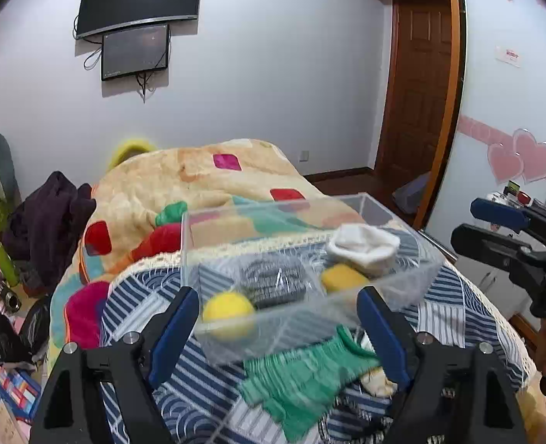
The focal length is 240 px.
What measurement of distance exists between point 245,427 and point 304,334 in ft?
0.315

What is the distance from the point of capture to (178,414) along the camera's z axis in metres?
0.131

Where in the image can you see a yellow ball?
(228, 315)

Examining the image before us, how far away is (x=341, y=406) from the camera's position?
147 mm

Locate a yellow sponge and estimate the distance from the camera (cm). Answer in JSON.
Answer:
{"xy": [342, 279], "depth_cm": 23.5}

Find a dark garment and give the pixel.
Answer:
[51,217]

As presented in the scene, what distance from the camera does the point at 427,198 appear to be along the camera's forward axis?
1.164m

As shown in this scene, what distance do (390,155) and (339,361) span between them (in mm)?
2234

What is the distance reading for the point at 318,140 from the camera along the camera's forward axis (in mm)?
1848

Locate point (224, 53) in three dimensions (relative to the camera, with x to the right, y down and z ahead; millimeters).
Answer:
(-300, -1031, 1160)

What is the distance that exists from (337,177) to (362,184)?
0.776 ft

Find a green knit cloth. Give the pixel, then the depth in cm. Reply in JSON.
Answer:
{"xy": [301, 383], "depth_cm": 14.6}

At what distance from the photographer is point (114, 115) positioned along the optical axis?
104.1cm

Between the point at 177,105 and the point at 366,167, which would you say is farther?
the point at 366,167

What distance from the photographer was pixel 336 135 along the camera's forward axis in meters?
1.895

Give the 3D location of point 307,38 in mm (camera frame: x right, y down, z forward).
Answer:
(236, -1316, 1312)

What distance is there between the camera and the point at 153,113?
116.6 cm

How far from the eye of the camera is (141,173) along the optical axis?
2.036 feet

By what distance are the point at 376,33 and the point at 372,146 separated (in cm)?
116.6

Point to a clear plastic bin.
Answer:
[402,290]

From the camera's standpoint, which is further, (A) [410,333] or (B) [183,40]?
(B) [183,40]

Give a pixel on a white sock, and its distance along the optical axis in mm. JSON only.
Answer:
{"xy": [363, 248], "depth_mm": 255}

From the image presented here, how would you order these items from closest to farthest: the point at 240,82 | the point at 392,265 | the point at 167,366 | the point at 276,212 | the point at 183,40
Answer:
the point at 167,366
the point at 392,265
the point at 276,212
the point at 183,40
the point at 240,82
